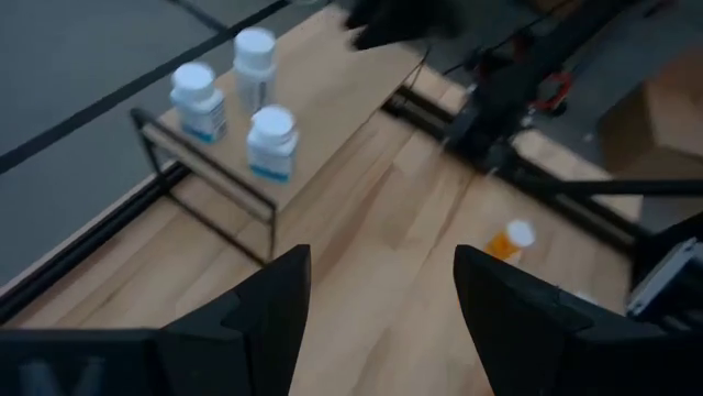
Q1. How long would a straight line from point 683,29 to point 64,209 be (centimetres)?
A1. They're about 501.8 centimetres apart.

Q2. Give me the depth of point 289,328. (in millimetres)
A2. 83 millimetres from the camera.

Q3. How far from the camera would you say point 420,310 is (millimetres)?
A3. It's about 532 millimetres away.

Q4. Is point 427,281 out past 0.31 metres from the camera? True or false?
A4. True

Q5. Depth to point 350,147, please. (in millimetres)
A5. It's roughly 664 millimetres from the lens.

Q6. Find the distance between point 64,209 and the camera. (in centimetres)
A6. Close to 134.0 centimetres.

